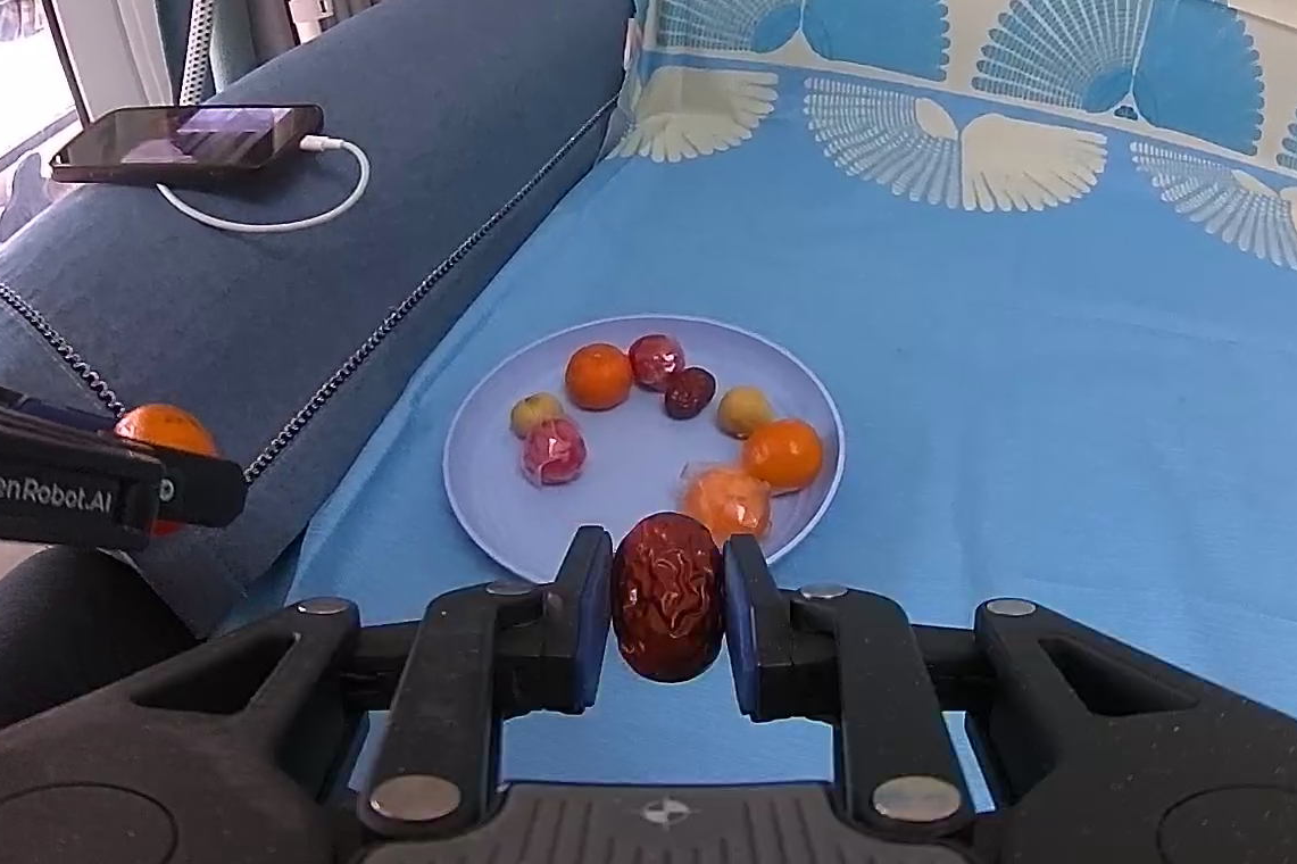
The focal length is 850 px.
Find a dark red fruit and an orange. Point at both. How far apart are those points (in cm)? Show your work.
Dark red fruit: at (691, 388), depth ~ 46.4 cm
Orange: at (780, 450), depth ~ 40.8 cm
Difference across the image ~ 5.0 cm
Depth difference = 46.4 - 40.8 = 5.6 cm
Total distance = sqrt(difference across the image**2 + depth difference**2) = sqrt(5.0**2 + 5.6**2) = 7.5 cm
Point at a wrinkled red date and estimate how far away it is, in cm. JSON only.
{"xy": [666, 567], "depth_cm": 12.4}
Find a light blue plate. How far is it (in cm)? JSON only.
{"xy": [641, 450], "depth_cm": 45.1}
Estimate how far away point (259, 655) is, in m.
0.080
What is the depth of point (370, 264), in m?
0.465
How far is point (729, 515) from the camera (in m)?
0.377
